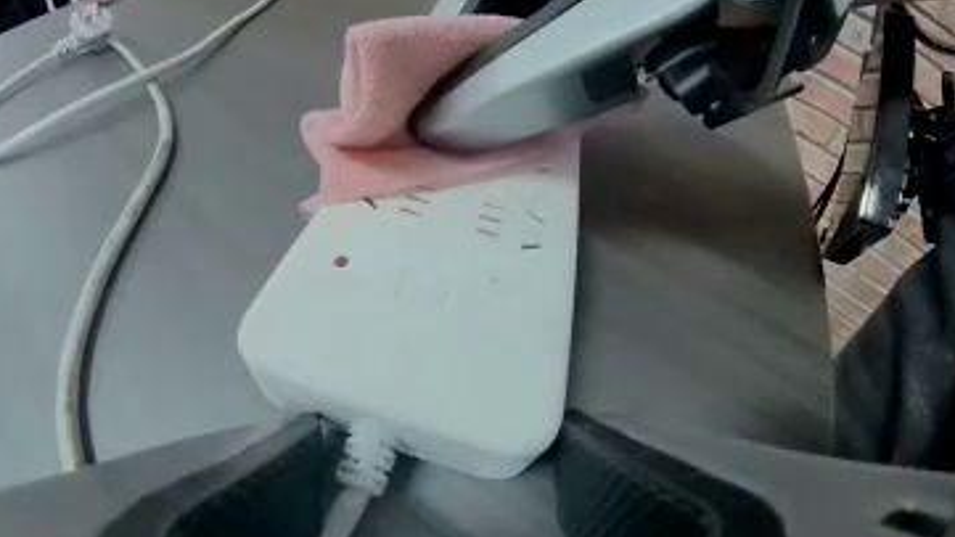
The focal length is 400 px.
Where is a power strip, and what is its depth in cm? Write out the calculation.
Position in the image: (416, 318)
Opposite edges: (260, 292), (571, 312)
Apparent span = √((571 − 260)² + (312 − 292)²) = 312 px
True span ≈ 8.6 cm
Distance = focal length × true span ÷ apparent span = 400 × 8.6 ÷ 312 = 11.0 cm
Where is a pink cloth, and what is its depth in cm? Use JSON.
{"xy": [363, 144], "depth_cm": 13.4}
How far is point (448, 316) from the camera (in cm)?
10.2
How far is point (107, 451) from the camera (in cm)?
8.9
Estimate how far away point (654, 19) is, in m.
0.094
